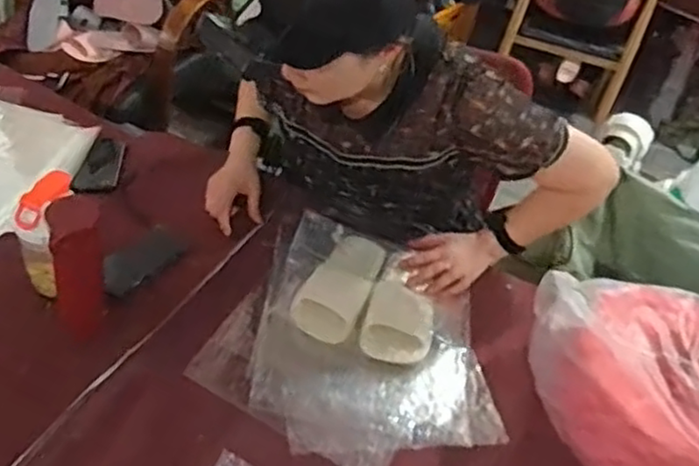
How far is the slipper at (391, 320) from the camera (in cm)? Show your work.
Edge pixels: (396, 262), (396, 366)
True size across the line of sight ~ 15.9 cm
Size in the image = 366 - 262 = 104 px
Focal length ~ 680 px
Distance = focal length * true size / size in the image = 680 * 15.9 / 104 = 104.0 cm
